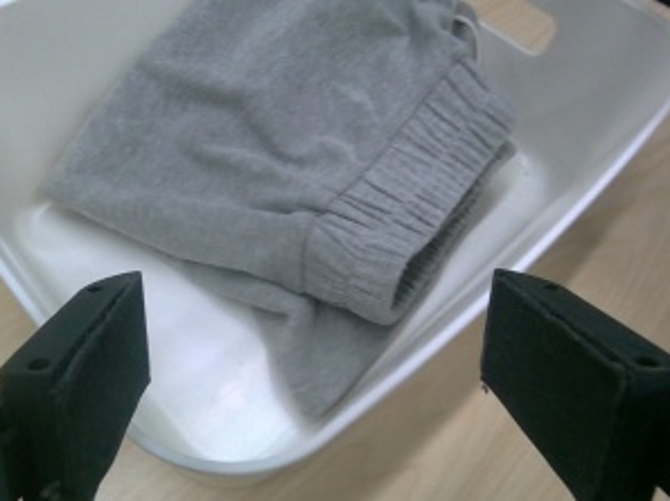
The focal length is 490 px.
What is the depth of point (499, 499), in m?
0.20
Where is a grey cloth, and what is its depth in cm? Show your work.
Pixel: (289, 147)
Endpoints: (171, 27), (443, 261)
Size in the image = sqrt((443 - 171)^2 + (261 - 27)^2) = 359 px
Physical size ≈ 16.8 cm
Depth = focal length * physical size / size in the image = 490 * 16.8 / 359 = 22.9 cm
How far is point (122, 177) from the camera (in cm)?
23.4
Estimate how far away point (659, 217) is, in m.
0.28
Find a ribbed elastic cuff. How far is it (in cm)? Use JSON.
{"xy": [368, 267], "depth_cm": 18.9}
